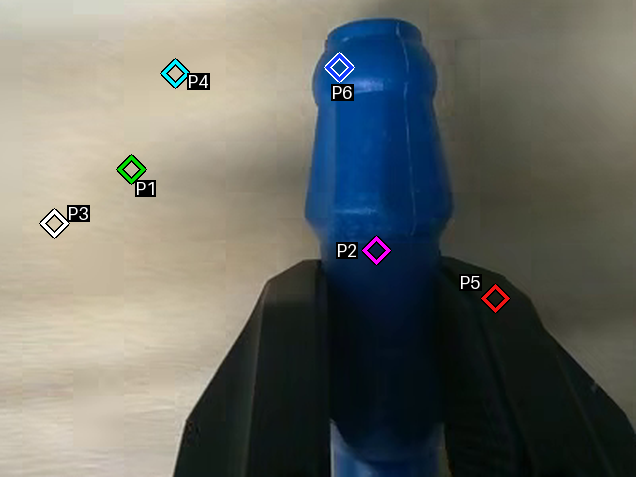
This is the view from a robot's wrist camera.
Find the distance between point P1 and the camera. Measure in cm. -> 11.7
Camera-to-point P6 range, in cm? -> 8.6
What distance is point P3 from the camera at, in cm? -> 12.0
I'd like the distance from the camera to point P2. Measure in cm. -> 8.4
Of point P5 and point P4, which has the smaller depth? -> point P5
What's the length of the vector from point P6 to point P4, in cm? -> 4.1
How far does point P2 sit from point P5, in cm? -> 1.6
